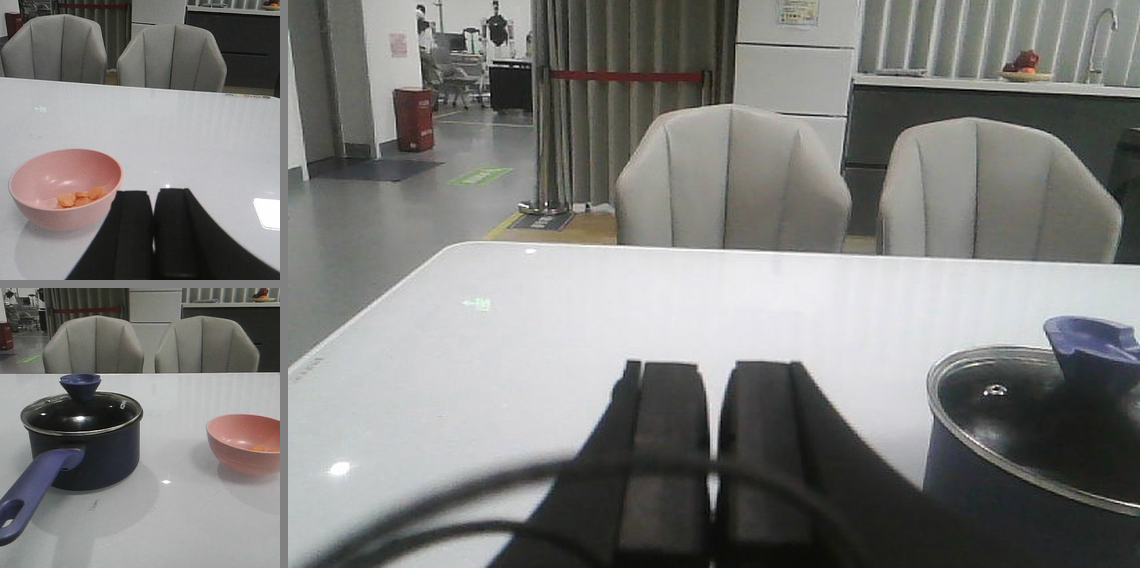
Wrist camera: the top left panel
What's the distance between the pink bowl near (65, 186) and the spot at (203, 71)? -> about 99.6 cm
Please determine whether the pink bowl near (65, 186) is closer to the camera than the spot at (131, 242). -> nope
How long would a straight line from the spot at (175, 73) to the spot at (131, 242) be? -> about 129.2 cm
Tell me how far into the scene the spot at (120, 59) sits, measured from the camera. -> about 125.0 cm
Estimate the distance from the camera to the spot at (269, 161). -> about 53.4 cm
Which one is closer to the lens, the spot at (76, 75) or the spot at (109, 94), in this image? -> the spot at (109, 94)
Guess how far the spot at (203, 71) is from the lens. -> about 125.7 cm
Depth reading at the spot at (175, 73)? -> about 132.8 cm
